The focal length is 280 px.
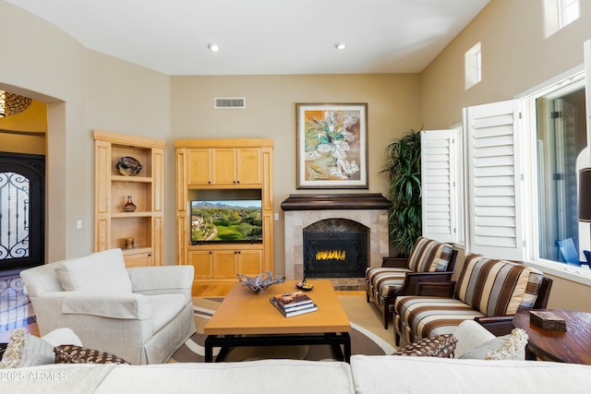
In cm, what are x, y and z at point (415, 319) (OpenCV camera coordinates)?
(91, 93, 215)

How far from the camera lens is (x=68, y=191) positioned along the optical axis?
12.2 feet

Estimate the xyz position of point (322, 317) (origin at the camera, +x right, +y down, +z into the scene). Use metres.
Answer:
(0.20, 0.89, 2.08)

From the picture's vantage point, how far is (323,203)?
4520 millimetres

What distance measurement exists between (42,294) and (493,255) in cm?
400

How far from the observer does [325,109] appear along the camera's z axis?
4871 mm

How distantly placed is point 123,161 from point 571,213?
5.44 meters

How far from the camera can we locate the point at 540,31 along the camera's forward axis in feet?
8.15

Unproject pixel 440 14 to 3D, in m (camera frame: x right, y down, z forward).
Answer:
(1.72, -2.17, 3.35)

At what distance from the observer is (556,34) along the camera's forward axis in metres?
2.34

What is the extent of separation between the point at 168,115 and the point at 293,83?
2.24 meters

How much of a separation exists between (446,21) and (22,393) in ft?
15.2

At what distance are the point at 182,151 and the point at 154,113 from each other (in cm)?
86

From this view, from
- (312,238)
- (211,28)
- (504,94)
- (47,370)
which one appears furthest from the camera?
(312,238)

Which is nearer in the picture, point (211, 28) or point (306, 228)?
point (211, 28)

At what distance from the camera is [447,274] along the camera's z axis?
276 centimetres

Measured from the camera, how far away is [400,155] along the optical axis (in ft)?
15.0

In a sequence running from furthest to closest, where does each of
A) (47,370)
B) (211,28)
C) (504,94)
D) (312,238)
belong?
1. (312,238)
2. (211,28)
3. (504,94)
4. (47,370)

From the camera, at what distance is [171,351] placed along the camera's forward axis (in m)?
2.39

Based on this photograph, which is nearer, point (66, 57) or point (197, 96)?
point (66, 57)

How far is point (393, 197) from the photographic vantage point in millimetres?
4652

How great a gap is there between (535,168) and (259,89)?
13.1 ft
